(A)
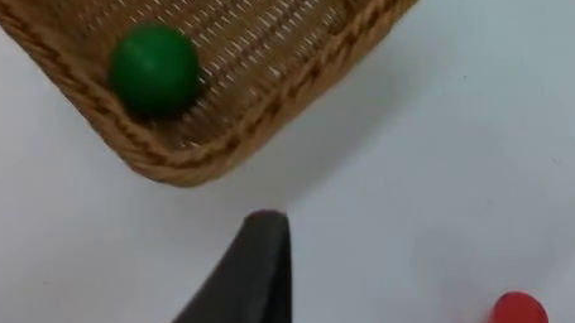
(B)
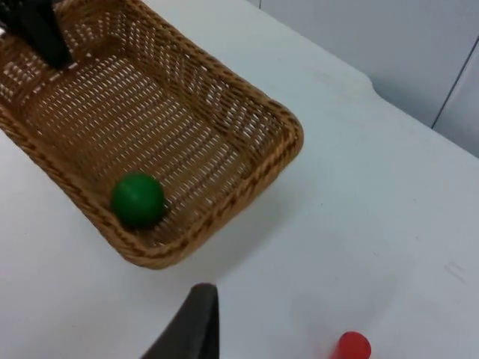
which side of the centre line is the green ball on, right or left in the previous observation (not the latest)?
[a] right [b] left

[b] left

